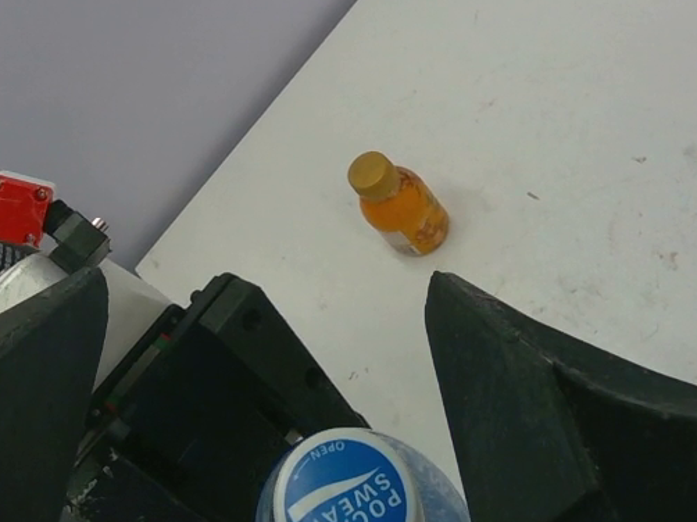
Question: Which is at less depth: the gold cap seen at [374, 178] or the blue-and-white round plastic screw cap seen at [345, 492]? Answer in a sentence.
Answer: The blue-and-white round plastic screw cap is closer.

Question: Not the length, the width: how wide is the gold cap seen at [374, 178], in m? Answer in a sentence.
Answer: I'd say 0.04 m.

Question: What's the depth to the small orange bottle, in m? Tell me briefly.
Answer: About 0.54 m from the camera.

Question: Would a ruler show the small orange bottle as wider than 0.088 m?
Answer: no

